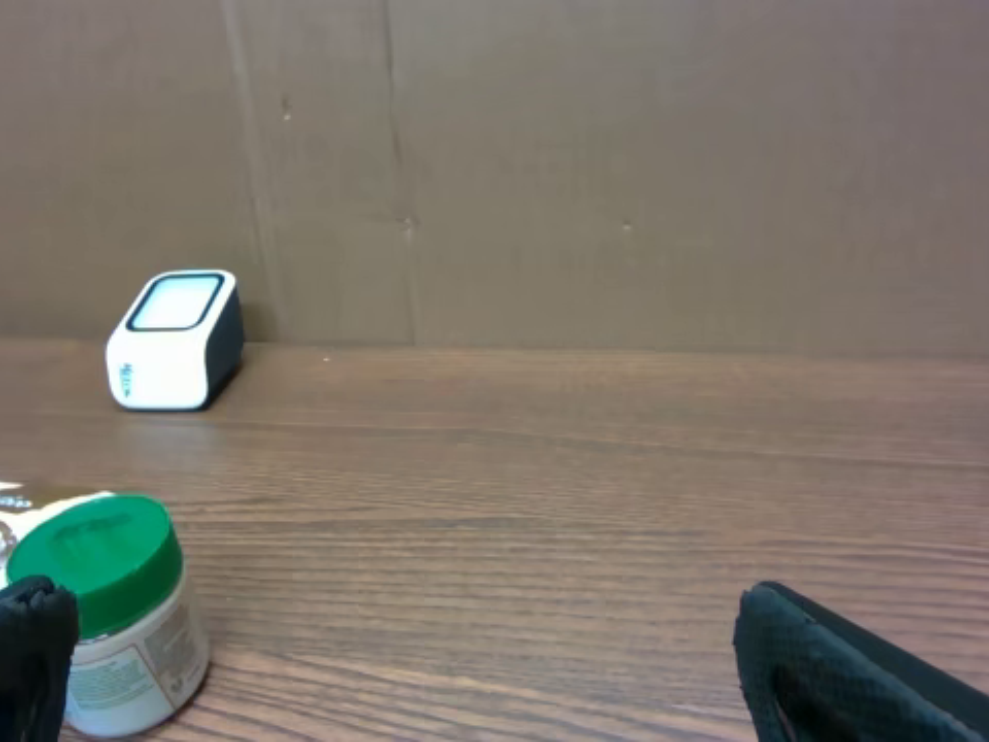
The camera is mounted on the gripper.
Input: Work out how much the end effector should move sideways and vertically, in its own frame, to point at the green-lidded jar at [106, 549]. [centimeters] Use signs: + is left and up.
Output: +13.0, -11.1
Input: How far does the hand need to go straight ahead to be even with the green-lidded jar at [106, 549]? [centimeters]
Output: 14.6
